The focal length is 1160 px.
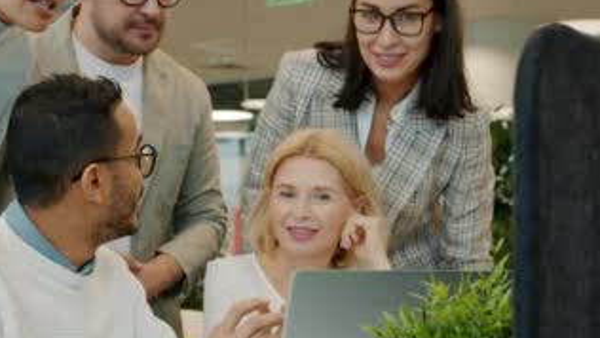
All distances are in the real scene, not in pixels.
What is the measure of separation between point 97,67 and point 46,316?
3.16 feet

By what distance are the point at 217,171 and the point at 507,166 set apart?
2.12 m

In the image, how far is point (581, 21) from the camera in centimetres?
656

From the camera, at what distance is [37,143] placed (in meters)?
1.94

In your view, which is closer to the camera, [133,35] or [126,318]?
[126,318]

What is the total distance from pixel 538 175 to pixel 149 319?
4.08 ft

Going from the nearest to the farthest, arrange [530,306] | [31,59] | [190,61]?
[530,306], [31,59], [190,61]

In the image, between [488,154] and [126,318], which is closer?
[126,318]

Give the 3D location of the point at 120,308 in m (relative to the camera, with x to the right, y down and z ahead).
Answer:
(-0.31, 0.24, 1.95)

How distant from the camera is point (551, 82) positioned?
35.5 inches

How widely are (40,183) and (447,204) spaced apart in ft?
3.32

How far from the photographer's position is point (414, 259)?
8.44 ft

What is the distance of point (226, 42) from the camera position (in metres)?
8.01

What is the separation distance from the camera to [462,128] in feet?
8.41

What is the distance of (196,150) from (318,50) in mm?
393

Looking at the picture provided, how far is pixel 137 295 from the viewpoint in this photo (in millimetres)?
2017

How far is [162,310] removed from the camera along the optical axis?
2590 millimetres

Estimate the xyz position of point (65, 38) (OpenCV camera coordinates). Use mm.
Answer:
(-543, -302, 2647)

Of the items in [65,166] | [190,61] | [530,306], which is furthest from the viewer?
[190,61]

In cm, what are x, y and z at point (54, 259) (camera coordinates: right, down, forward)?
(-40, 15, 185)

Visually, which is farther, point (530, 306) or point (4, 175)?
point (4, 175)

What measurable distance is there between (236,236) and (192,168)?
66cm

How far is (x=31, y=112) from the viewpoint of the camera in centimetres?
196
